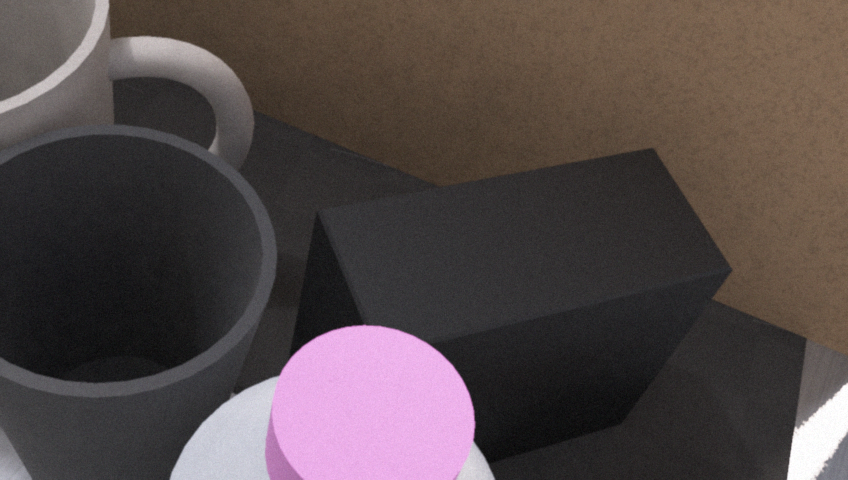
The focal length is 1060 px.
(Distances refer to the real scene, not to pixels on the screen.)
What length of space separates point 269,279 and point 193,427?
0.04m

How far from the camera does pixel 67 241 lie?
10.06 inches

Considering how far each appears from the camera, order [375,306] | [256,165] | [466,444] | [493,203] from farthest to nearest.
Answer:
[256,165]
[493,203]
[375,306]
[466,444]

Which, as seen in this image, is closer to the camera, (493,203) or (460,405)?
(460,405)

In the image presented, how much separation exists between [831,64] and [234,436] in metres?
0.18

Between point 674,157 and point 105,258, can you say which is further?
point 674,157

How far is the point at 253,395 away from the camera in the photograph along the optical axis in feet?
0.62

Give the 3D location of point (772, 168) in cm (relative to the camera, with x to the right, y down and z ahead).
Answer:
(10.0, -2.0, 30.5)

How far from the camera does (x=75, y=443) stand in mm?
220

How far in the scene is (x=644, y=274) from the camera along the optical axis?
0.808 feet

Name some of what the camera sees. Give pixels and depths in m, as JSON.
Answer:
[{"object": "cup", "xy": [123, 297], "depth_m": 0.276}]

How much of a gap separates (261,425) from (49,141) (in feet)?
0.32

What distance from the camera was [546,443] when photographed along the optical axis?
0.30m

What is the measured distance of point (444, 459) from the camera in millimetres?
154

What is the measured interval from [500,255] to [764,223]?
0.12 meters

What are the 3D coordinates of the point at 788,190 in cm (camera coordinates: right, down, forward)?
(10.6, -1.4, 30.9)

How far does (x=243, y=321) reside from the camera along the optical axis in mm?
215

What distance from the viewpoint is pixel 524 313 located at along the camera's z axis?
233mm
